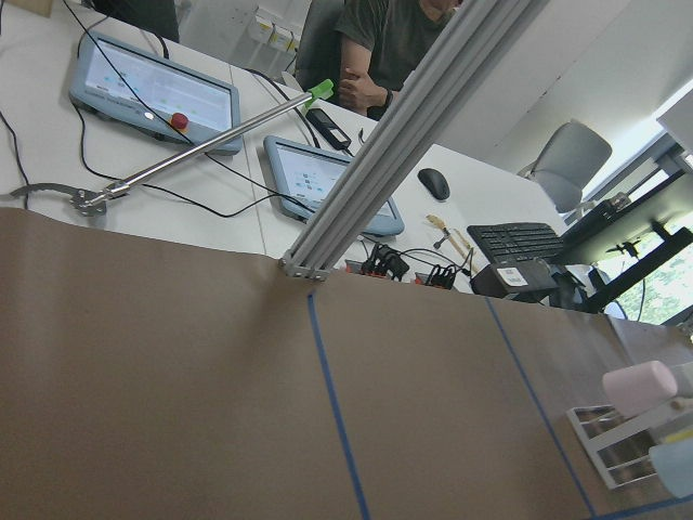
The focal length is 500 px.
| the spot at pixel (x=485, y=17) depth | 0.464 m |
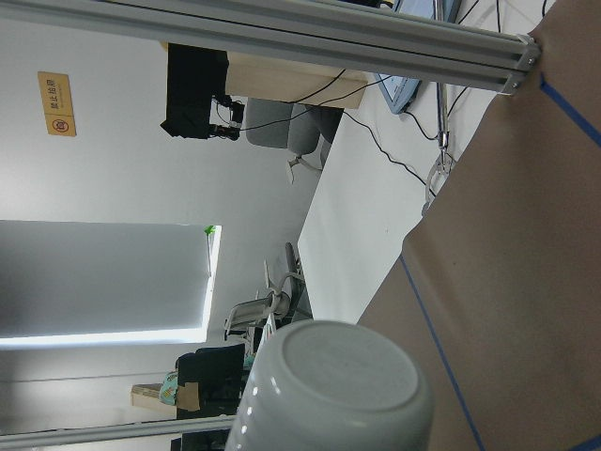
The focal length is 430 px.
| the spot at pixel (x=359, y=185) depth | 1.270 m |
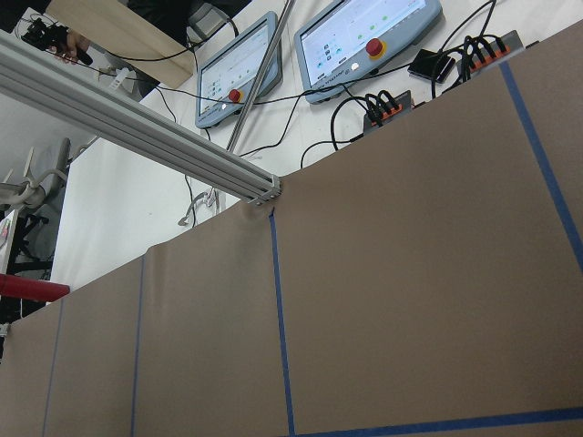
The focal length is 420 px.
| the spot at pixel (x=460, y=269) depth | 0.489 m |
